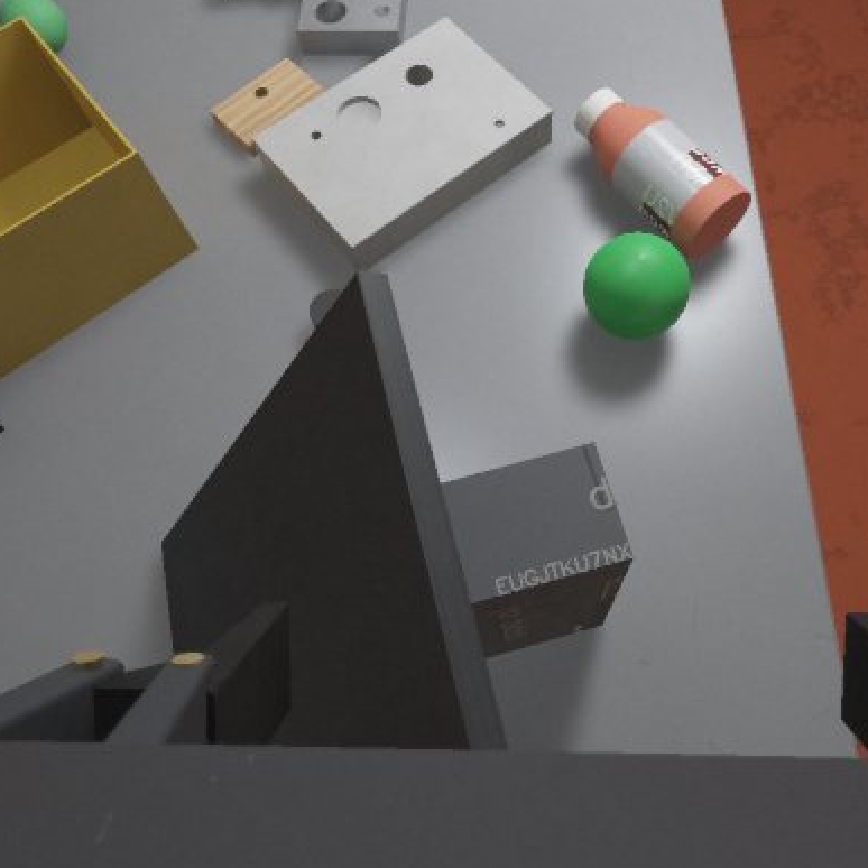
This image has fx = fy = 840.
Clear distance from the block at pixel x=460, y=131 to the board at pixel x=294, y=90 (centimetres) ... 1.1 cm
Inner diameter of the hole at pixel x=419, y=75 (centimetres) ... 1.7 cm
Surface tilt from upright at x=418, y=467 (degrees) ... 55 deg
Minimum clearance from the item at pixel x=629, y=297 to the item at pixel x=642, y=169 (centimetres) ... 1.2 cm
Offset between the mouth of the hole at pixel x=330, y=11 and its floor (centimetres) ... 1.6 cm
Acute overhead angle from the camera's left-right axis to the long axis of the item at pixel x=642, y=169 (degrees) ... 54 deg
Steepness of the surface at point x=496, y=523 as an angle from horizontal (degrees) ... 0 deg
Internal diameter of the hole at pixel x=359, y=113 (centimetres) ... 2.7 cm
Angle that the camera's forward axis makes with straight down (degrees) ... 23 deg
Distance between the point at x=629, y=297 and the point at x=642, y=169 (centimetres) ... 8.8 cm
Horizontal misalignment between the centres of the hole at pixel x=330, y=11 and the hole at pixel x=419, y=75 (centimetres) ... 8.9 cm
